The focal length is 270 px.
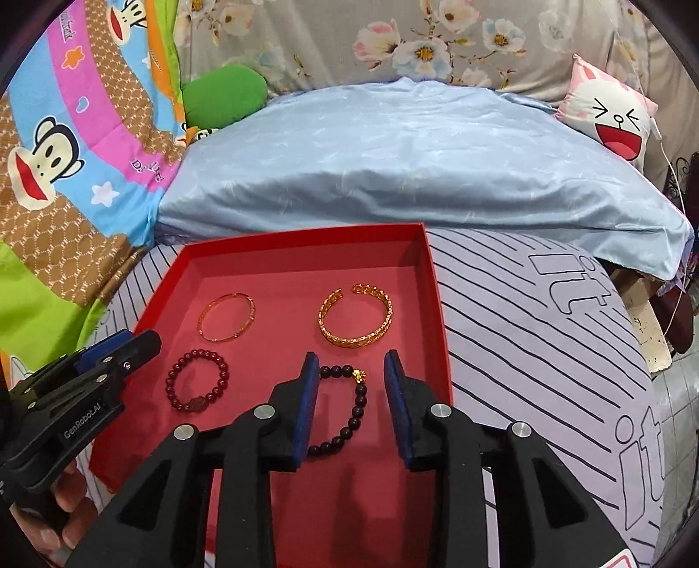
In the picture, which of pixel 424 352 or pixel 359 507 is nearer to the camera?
pixel 359 507

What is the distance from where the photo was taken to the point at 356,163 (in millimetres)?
342

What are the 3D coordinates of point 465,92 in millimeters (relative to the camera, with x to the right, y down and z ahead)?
(398, -701, 685)

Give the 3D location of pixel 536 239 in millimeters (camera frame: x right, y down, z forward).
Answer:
(212, -62, 253)

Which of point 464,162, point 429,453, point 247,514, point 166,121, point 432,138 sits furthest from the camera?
point 166,121

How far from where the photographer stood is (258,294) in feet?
0.813

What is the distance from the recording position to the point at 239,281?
0.861 feet

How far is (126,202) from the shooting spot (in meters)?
0.367

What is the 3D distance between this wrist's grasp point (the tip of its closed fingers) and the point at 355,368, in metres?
0.062

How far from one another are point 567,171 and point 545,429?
409 millimetres

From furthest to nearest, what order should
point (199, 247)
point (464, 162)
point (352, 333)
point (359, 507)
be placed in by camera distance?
point (464, 162) > point (199, 247) > point (352, 333) > point (359, 507)

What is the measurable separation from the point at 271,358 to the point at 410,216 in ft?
0.855

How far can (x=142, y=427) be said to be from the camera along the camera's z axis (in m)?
0.162

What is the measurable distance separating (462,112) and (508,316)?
1.936ft

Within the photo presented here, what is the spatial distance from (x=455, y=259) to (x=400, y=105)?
1.893 ft

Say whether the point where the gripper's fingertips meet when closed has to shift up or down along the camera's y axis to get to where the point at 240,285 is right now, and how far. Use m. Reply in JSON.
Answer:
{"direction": "up", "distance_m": 0.045}

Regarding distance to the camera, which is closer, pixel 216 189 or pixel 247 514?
pixel 247 514

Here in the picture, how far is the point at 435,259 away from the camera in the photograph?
0.814 feet

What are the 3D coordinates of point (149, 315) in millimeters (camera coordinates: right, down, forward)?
(-181, 20, 194)

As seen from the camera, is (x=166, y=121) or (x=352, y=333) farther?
(x=166, y=121)

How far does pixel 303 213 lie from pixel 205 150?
1.426ft

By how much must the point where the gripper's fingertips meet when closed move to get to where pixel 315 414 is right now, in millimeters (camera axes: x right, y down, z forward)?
(-25, 45, 39)

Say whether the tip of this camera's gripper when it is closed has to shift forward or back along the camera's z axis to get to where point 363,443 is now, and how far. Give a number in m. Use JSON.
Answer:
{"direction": "forward", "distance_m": 0.023}

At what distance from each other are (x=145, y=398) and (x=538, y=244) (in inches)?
16.77

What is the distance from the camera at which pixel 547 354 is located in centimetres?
16.7

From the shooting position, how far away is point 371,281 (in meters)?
0.239

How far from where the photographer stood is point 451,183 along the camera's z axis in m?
0.313
